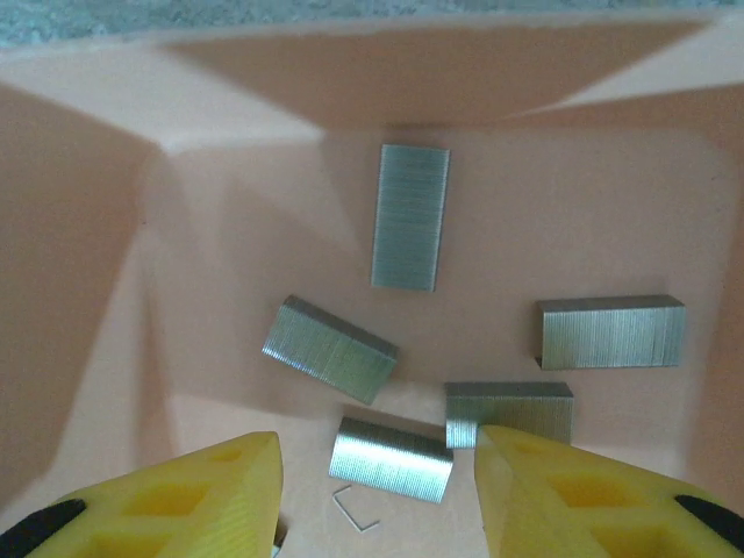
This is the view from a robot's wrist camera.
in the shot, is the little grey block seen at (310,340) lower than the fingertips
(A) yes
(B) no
B
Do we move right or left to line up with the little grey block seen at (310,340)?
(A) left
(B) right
A
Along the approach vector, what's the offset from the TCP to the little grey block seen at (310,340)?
0.009 metres.
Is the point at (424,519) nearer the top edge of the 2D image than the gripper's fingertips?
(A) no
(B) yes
A
